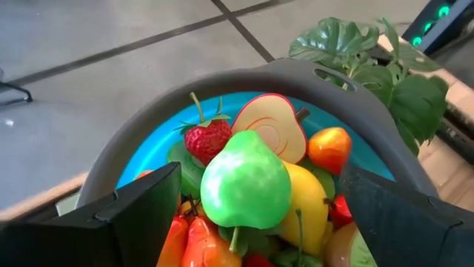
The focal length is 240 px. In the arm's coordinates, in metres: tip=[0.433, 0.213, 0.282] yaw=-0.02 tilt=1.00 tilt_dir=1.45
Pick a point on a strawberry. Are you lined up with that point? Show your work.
Strawberry: at (208, 139)
Spot straight below the gripper: (257, 183)
Error right in the picture ≈ -0.025 m
Error up in the picture ≈ 0.038 m
Picture right, in the arm's axes = (cos(yaw), sin(yaw)) = (cos(-0.02), sin(-0.02)) = (1.000, -0.020)
Picture up, in the arm's axes = (-sin(yaw), cos(yaw)) = (0.020, 1.000)
Move = error right × picture right + error up × picture up = -0.025 × (1.000, -0.020) + 0.038 × (0.020, 1.000) = (-0.024, 0.038) m
Target = tip + move = (0.433, 0.213) + (-0.024, 0.038) = (0.409, 0.251) m
Distance to move = √((-0.024)² + 0.038²) = 0.045 m
Lined up (within 0.02 m)? 0.045 ≥ 0.02, so no
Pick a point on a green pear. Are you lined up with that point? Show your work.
Green pear: at (244, 185)
Spot straight below the gripper: (257, 183)
Error right in the picture ≈ -0.006 m
Error up in the picture ≈ -0.001 m
Picture right, in the arm's axes = (cos(yaw), sin(yaw)) = (cos(-0.02), sin(-0.02)) = (1.000, -0.020)
Picture up, in the arm's axes = (-sin(yaw), cos(yaw)) = (0.020, 1.000)
Move = error right × picture right + error up × picture up = -0.006 × (1.000, -0.020) + (-0.001) × (0.020, 1.000) = (-0.006, -0.001) m
Target = tip + move = (0.433, 0.213) + (-0.006, -0.001) = (0.427, 0.212) m
Distance to move = √((-0.006)² + (-0.001)²) = 0.006 m
Lined up (within 0.02 m)? 0.006 < 0.02, so yes
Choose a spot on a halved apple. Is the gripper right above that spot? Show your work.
Halved apple: at (272, 133)
Spot straight below the gripper: (257, 183)
Error right in the picture ≈ 0.020 m
Error up in the picture ≈ 0.052 m
Picture right, in the arm's axes = (cos(yaw), sin(yaw)) = (cos(-0.02), sin(-0.02)) = (1.000, -0.020)
Picture up, in the arm's axes = (-sin(yaw), cos(yaw)) = (0.020, 1.000)
Move = error right × picture right + error up × picture up = 0.020 × (1.000, -0.020) + 0.052 × (0.020, 1.000) = (0.021, 0.052) m
Target = tip + move = (0.433, 0.213) + (0.021, 0.052) = (0.454, 0.265) m
Distance to move = √(0.021² + 0.052²) = 0.056 m
Lined up (within 0.02 m)? 0.056 ≥ 0.02, so no
